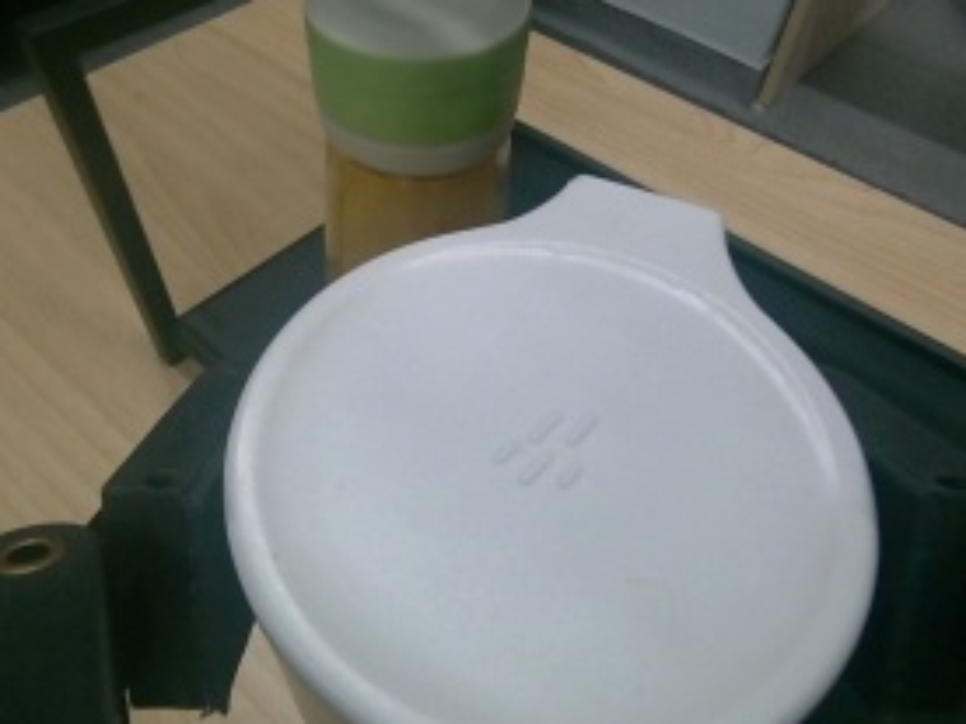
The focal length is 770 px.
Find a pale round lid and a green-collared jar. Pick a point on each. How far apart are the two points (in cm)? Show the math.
Pale round lid: at (554, 515), depth ≈ 7.0 cm
Green-collared jar: at (418, 8), depth ≈ 18.3 cm
Offset in the image plane ≈ 9.9 cm
Depth offset = 18.3 - 7.0 = 11.3 cm
Distance = √(offset in the image plane² + depth offset²) = √(9.9² + 11.3²) = 15.0 cm
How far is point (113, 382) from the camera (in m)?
0.323
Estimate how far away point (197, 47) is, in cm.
50.6
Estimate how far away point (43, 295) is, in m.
0.357
